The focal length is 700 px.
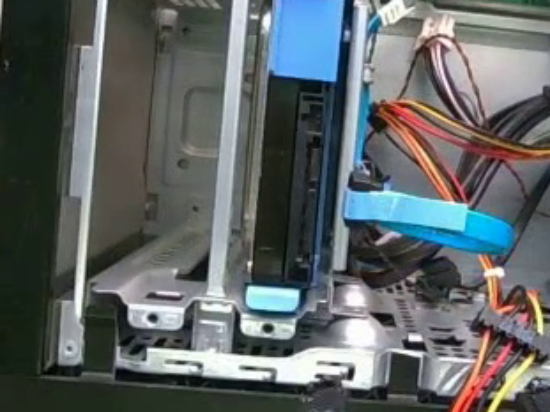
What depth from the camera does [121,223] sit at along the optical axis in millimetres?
323

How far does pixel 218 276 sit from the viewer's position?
0.229 meters

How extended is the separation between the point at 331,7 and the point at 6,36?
0.307 feet

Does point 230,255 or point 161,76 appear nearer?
point 230,255

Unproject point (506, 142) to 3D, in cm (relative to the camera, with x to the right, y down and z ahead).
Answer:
(10.0, -2.7, 29.2)

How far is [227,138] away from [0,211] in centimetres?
6.7

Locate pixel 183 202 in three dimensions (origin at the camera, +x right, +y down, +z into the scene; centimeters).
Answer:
(-4.7, -0.2, 38.1)

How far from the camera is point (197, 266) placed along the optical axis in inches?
11.21

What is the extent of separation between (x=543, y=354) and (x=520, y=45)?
0.665 feet

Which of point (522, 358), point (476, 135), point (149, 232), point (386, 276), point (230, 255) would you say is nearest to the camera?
point (522, 358)

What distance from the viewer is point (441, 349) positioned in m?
0.224

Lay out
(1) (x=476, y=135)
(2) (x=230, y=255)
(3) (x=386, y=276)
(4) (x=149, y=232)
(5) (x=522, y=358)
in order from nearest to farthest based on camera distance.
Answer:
(5) (x=522, y=358), (2) (x=230, y=255), (1) (x=476, y=135), (3) (x=386, y=276), (4) (x=149, y=232)

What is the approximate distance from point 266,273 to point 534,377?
9.0cm

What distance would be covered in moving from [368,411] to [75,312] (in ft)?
0.302

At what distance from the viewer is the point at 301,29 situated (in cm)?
21.5

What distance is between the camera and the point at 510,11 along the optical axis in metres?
0.348

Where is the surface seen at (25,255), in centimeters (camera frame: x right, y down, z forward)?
(-7.0, 1.4, 21.3)

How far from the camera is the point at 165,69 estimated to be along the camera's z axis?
1.223ft

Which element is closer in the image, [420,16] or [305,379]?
[305,379]

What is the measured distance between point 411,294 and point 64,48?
189mm

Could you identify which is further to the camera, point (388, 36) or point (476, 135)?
point (388, 36)

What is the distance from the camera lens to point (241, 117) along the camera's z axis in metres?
0.226

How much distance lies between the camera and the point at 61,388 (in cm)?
21.7
